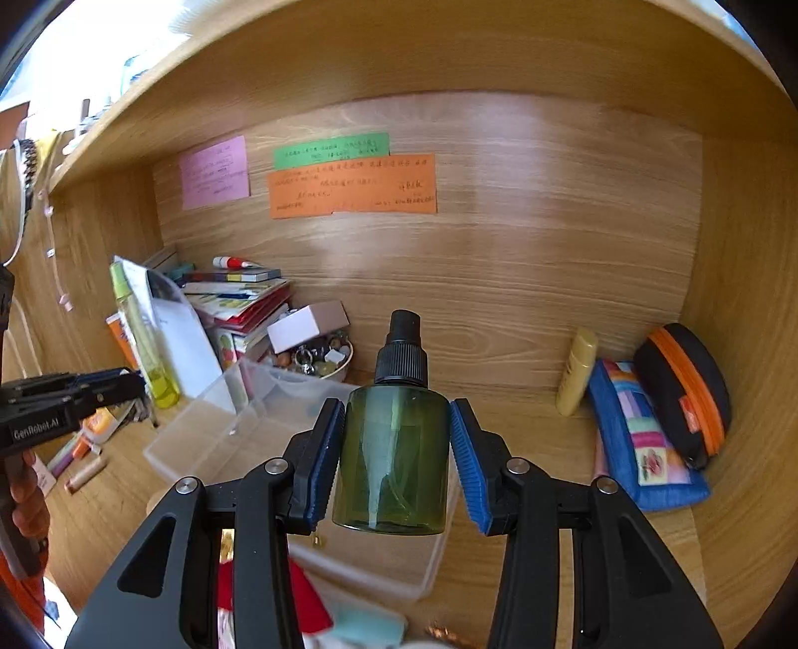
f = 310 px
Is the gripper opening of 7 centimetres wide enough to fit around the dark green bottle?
yes
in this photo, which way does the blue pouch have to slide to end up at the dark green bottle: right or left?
left
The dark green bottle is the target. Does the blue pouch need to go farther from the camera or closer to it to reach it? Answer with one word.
closer
